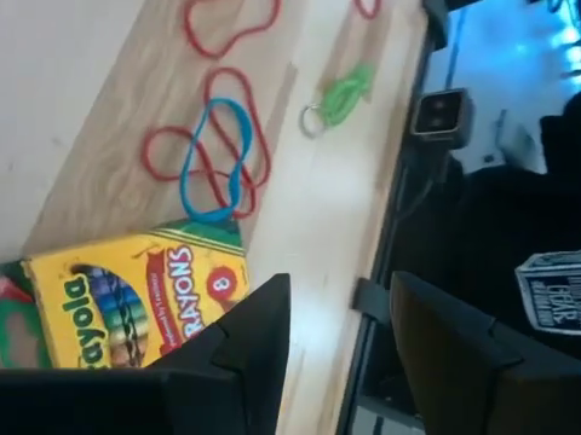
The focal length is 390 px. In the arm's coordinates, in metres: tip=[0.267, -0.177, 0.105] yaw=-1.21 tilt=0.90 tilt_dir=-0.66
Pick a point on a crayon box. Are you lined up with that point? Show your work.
Crayon box: pixel (127, 301)
Where the gripper would land if lowered vertically: (165, 274)
Gap right in the image: about -0.016 m
Gap up in the image: about -0.011 m
Image right, in the arm's axes = (cos(yaw), sin(yaw)) = (cos(-1.21), sin(-1.21)) = (0.353, -0.936)
Image up, in the arm's axes = (-sin(yaw), cos(yaw)) = (0.936, 0.353)
Move = gap right * image right + gap up * image up = -0.016 * (0.353, -0.936) + (-0.011) * (0.936, 0.353) = (-0.016, 0.011) m
Goal = tip + move = (0.267, -0.177) + (-0.016, 0.011) = (0.251, -0.166) m
Distance to move = sqrt((-0.016)^2 + 0.011^2) = 0.019 m
Lined up (within 0.02 m)? 0.019 < 0.02, so yes
